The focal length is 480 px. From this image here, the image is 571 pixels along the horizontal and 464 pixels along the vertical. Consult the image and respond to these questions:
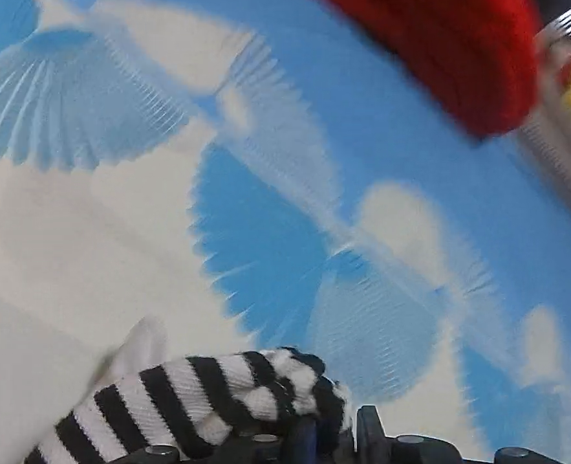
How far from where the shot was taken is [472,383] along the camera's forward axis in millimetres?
441

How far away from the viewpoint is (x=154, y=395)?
0.508ft

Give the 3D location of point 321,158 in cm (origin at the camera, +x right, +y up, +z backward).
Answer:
(3.3, 7.0, -46.1)

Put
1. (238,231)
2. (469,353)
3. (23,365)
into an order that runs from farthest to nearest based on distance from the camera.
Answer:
(469,353) → (238,231) → (23,365)

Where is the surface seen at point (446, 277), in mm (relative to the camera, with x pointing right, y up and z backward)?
(177, -48, -511)

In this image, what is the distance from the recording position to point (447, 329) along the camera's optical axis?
0.46 metres

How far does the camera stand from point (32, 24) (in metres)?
0.30

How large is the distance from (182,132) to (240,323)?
15.1 centimetres

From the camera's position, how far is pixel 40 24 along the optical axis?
0.31m

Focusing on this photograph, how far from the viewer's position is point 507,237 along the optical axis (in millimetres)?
702

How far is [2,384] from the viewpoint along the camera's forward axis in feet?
0.63

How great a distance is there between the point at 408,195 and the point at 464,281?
0.12 metres

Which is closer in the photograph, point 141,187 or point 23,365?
point 23,365

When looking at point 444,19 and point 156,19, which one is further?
point 444,19

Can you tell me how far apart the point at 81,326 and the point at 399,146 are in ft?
1.54

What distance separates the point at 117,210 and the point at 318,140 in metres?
0.24

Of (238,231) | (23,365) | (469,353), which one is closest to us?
(23,365)

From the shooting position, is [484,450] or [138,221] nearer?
[138,221]

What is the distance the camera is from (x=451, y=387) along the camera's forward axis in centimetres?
41.4

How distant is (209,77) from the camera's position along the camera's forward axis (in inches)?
15.97

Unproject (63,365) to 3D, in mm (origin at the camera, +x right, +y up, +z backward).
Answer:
(-112, -62, -216)

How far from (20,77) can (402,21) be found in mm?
577

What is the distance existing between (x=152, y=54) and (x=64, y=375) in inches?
10.45
